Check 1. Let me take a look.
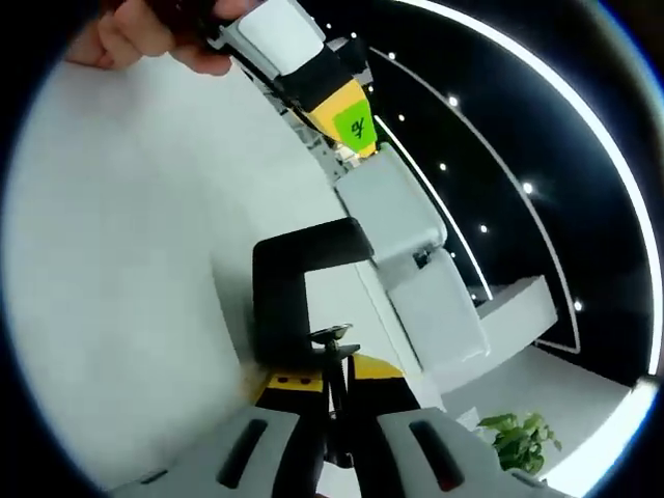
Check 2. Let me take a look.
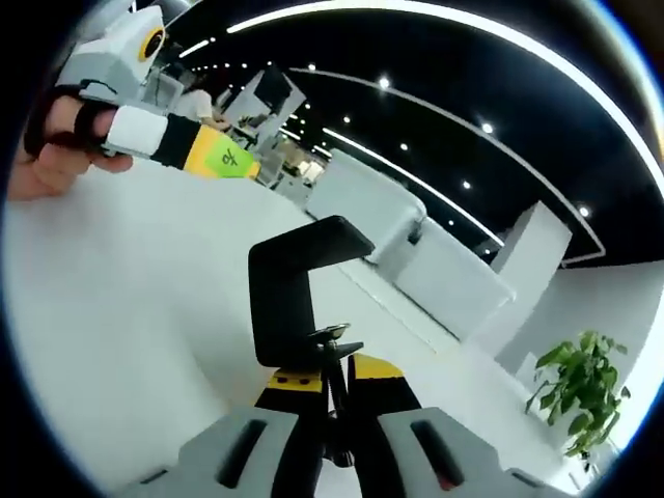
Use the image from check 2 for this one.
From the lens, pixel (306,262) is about 12 cm away.
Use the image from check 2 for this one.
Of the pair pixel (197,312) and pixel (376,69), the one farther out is pixel (376,69).
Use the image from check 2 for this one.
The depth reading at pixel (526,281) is 201 cm.
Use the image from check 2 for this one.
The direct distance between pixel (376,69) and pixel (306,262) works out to 360 cm.
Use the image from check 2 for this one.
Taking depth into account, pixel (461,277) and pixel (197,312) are 67 cm apart.
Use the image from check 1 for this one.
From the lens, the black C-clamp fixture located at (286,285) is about 11 cm away.
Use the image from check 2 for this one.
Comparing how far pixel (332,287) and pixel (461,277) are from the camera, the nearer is pixel (332,287).
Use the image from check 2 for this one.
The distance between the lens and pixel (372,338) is 26 cm.
